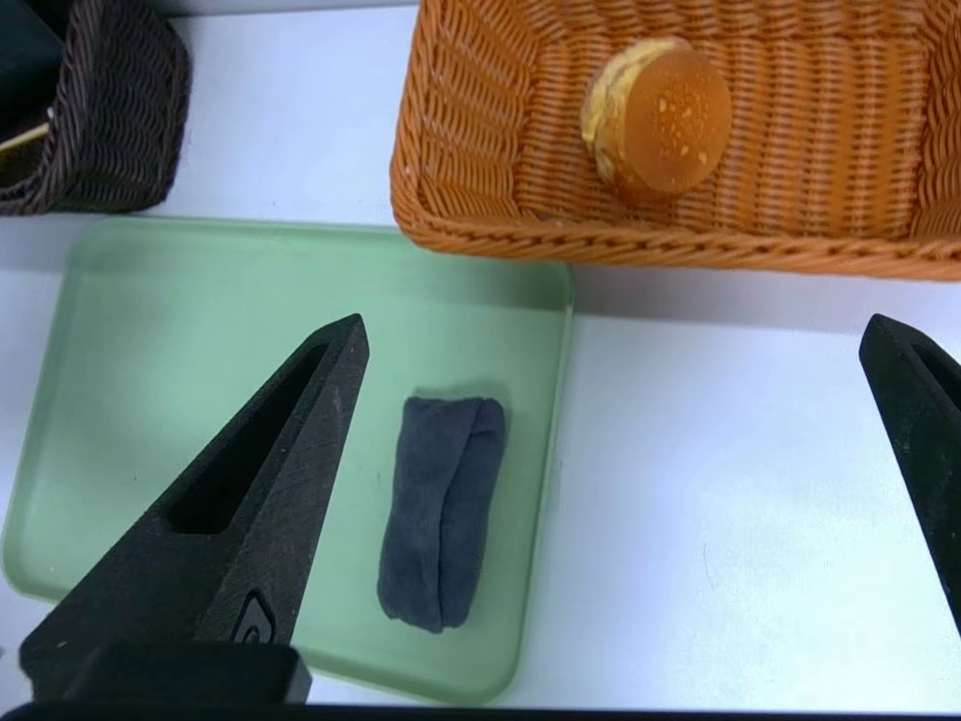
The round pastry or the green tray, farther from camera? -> the green tray
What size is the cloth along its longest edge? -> 4.6 inches
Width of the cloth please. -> 2.0 inches
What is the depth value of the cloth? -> 13.2 inches
